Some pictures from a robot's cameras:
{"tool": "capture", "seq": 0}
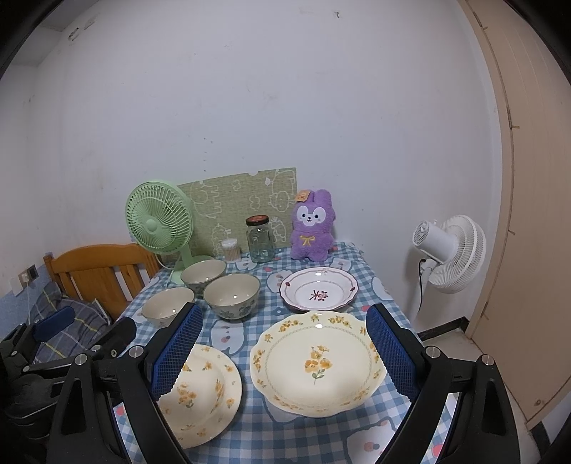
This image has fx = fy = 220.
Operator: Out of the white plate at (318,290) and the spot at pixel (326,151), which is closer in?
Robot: The white plate at (318,290) sits closer.
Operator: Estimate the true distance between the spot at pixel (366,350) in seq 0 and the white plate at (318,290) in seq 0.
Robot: Straight line: 22.1 centimeters.
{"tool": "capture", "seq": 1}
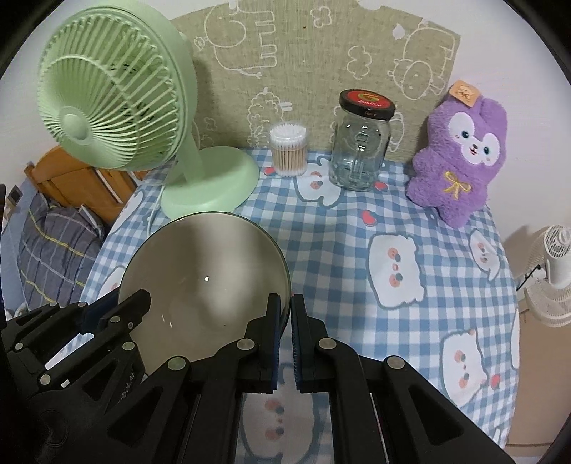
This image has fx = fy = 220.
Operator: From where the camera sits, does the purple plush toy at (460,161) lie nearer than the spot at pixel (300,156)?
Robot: yes
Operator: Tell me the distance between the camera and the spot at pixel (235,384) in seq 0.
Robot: The camera is 26.6 centimeters from the spot at pixel (235,384) in seq 0.
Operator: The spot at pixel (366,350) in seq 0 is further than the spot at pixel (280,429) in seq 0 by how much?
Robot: 9.4 centimeters.
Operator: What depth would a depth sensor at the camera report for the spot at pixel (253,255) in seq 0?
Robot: 69.6 centimeters, roughly.
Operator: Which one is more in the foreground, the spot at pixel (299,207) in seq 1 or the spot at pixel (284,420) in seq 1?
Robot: The spot at pixel (284,420) in seq 1, it seems.
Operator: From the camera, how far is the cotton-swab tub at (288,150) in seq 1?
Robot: Somewhere near 29.4 centimeters.
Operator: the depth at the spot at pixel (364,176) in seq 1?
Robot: Its depth is about 28.5 centimeters.
